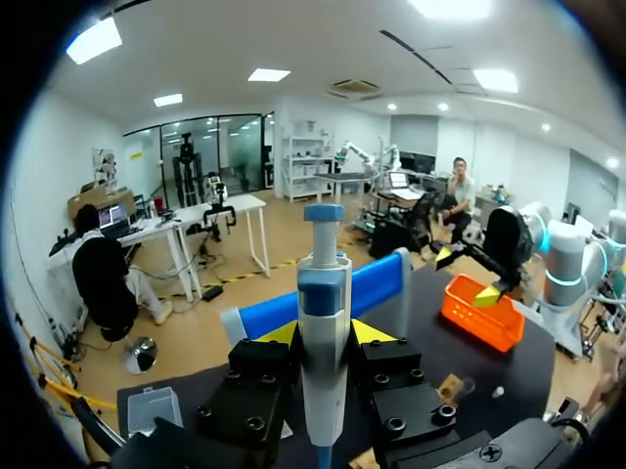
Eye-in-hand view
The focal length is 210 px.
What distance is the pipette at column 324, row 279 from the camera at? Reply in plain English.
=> The pipette at column 324, row 279 lies at roughly 9.0cm from the camera.
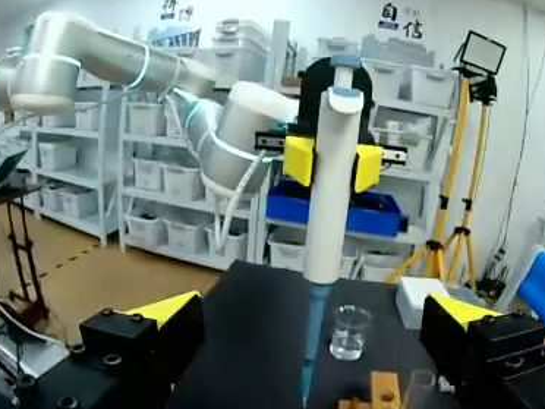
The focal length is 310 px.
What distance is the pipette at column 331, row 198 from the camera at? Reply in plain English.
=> The pipette at column 331, row 198 lies at roughly 18.5cm from the camera.
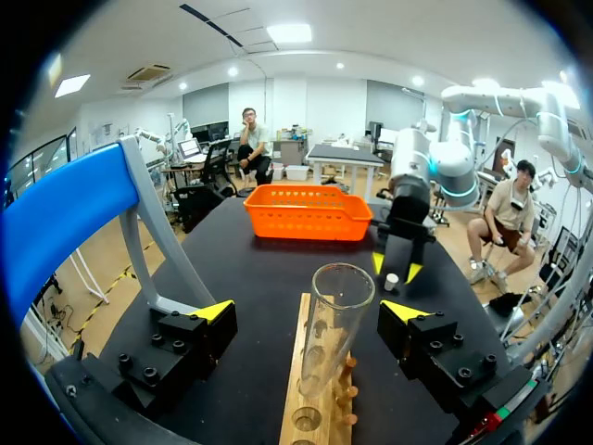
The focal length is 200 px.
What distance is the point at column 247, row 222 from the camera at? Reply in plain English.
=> The point at column 247, row 222 lies at roughly 52.9cm from the camera.
